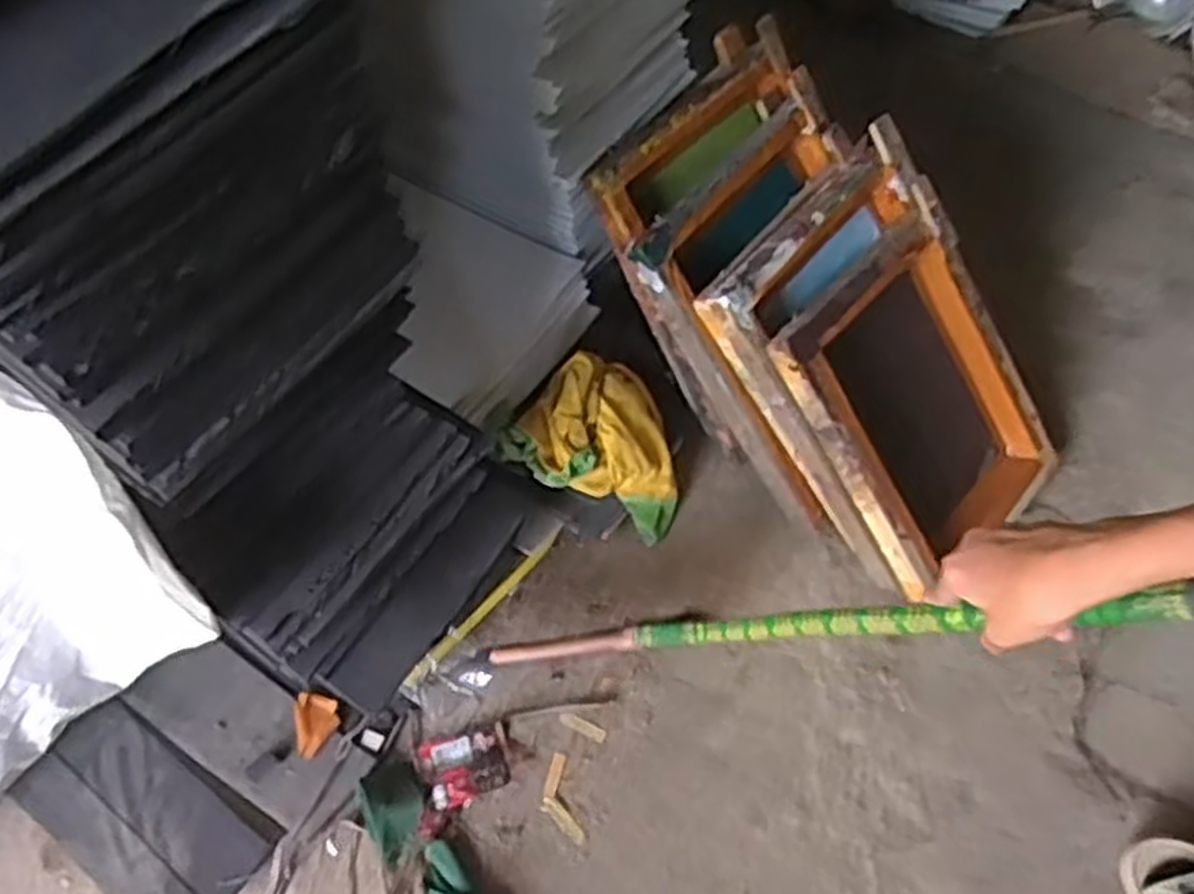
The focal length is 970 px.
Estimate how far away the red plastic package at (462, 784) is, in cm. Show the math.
Edge pixels: (501, 720), (422, 834)
True span ≈ 16.0 cm
Apparent span = √((501 − 422)² + (834 − 720)²) = 139 px
Depth = focal length × true span ÷ apparent span = 970 × 16.0 ÷ 139 = 111.7 cm
